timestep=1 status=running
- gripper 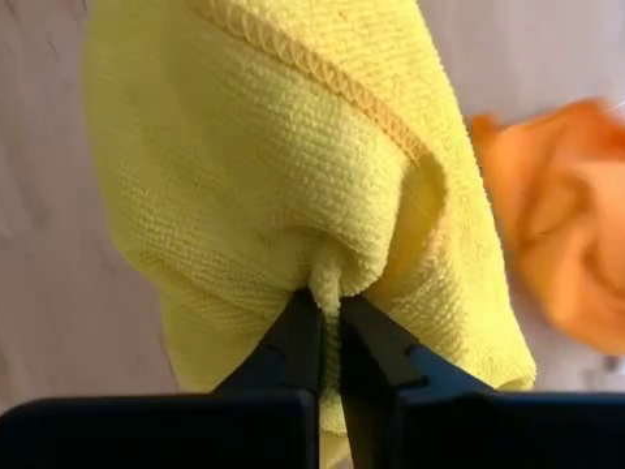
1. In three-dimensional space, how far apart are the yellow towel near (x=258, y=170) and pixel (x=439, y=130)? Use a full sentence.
A string stretched from the yellow towel near (x=258, y=170) to pixel (x=439, y=130) would measure 0.042 m.
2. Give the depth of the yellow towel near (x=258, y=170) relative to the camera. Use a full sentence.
Judging by eye, the yellow towel near (x=258, y=170) is 0.085 m from the camera.
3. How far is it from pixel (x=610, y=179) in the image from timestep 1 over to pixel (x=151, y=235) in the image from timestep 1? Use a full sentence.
The real-world distance between pixel (x=610, y=179) in the image from timestep 1 and pixel (x=151, y=235) in the image from timestep 1 is approximately 0.233 m.
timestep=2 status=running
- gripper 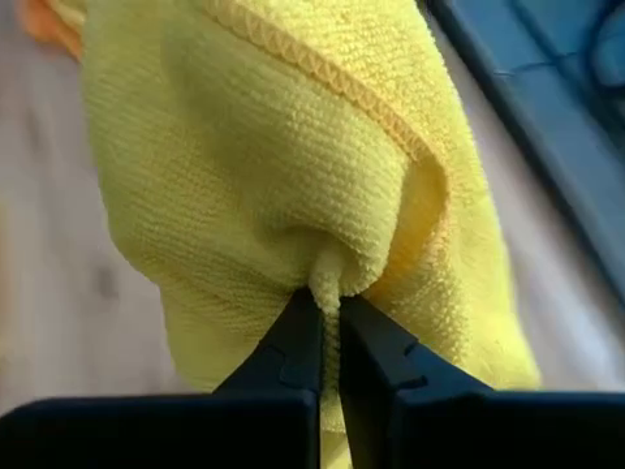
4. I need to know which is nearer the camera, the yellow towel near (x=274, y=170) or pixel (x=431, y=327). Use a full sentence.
Between the yellow towel near (x=274, y=170) and pixel (x=431, y=327), the one more in the foreground is the yellow towel near (x=274, y=170).
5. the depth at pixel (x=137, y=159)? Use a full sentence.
The range from the camera to pixel (x=137, y=159) is 0.092 m.
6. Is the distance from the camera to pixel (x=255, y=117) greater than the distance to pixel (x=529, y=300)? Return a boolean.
false
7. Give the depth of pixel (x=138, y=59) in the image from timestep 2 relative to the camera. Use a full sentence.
The z-distance from the camera to pixel (x=138, y=59) in the image from timestep 2 is 0.088 m.
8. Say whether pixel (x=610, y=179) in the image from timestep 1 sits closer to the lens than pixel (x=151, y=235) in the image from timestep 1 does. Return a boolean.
false
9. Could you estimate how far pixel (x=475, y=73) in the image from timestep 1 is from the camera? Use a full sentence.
The estimated depth of pixel (x=475, y=73) in the image from timestep 1 from the camera is 0.253 m.
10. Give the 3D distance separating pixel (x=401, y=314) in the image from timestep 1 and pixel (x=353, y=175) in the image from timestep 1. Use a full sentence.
Between pixel (x=401, y=314) in the image from timestep 1 and pixel (x=353, y=175) in the image from timestep 1, the distance is 0.038 m.
